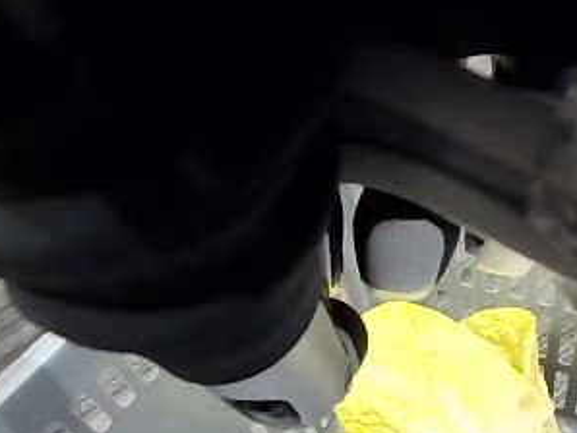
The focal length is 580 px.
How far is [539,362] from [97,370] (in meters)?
0.223

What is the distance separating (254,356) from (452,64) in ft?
0.148

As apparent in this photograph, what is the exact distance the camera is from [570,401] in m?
0.304

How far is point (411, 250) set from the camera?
0.112 metres

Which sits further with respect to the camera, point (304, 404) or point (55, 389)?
point (55, 389)

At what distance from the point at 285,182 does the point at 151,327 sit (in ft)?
0.081

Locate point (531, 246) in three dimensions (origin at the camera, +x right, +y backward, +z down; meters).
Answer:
(0.026, -0.062, 0.003)

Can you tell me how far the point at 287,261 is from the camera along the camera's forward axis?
2.75 inches

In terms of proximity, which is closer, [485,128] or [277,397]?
[485,128]

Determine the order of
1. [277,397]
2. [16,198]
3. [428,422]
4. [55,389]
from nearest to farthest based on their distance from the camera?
1. [16,198]
2. [277,397]
3. [55,389]
4. [428,422]

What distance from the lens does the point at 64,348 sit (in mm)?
210

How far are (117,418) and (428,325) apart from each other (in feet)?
0.521

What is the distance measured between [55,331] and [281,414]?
0.154ft

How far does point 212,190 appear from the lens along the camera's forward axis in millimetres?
60

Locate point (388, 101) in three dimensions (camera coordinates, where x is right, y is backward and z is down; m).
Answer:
(0.011, -0.066, -0.012)

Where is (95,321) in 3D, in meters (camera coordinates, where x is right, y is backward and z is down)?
(-0.023, -0.070, 0.013)

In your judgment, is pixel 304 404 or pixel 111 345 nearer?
pixel 111 345

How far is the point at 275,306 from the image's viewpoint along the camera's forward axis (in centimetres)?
7.4

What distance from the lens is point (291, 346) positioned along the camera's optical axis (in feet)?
0.279

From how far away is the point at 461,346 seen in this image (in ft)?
0.942

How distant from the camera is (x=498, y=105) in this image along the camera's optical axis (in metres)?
0.063

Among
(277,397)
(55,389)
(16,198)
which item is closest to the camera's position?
(16,198)
